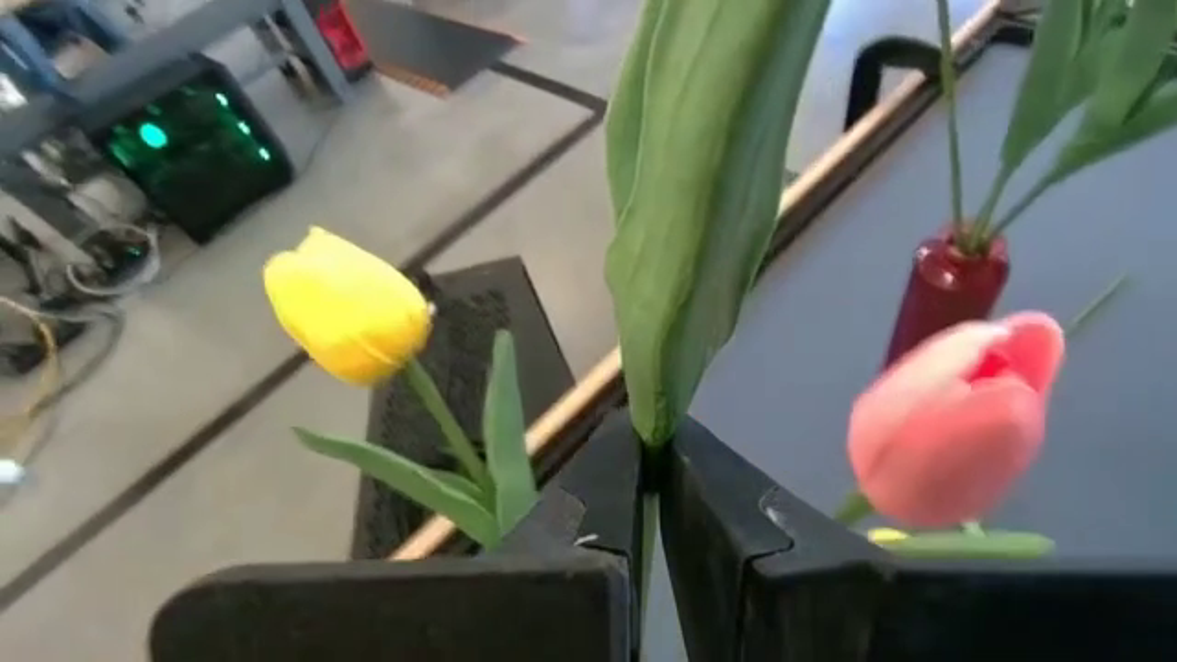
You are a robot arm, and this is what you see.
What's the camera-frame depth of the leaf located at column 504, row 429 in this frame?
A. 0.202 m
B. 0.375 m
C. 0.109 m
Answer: A. 0.202 m
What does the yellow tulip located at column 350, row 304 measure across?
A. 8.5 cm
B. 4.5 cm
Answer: B. 4.5 cm
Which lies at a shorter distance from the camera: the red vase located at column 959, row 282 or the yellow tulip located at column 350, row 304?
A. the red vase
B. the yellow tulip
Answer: B. the yellow tulip
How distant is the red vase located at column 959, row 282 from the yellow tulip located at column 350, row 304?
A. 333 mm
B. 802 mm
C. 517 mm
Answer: A. 333 mm
